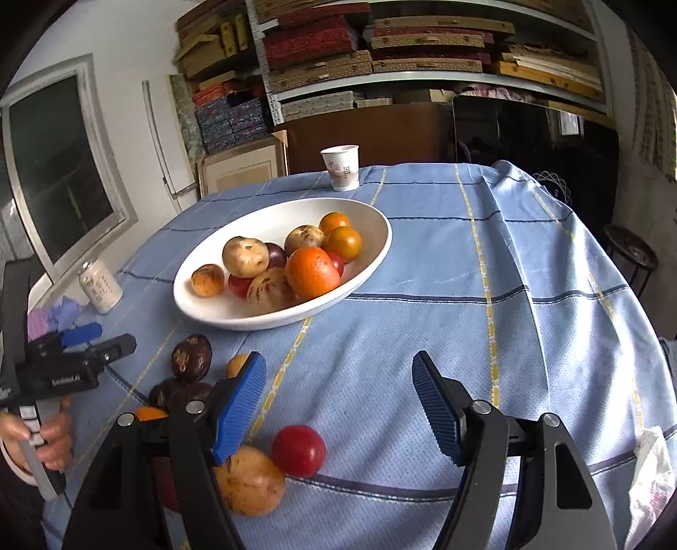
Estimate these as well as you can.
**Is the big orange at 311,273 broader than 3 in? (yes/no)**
No

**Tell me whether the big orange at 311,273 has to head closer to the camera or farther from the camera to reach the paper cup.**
Farther

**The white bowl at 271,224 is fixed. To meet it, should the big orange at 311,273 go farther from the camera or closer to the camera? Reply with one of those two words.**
Farther

